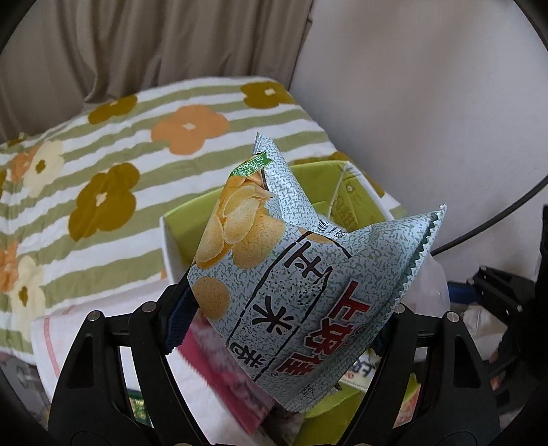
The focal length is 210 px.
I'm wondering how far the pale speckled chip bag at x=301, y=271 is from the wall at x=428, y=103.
They're about 79 centimetres apart.

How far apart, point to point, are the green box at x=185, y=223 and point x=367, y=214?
Approximately 23 centimetres.

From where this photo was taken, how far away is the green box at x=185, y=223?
It's roughly 21 centimetres from the lens.

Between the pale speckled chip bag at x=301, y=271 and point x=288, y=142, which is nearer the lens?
That's the pale speckled chip bag at x=301, y=271.

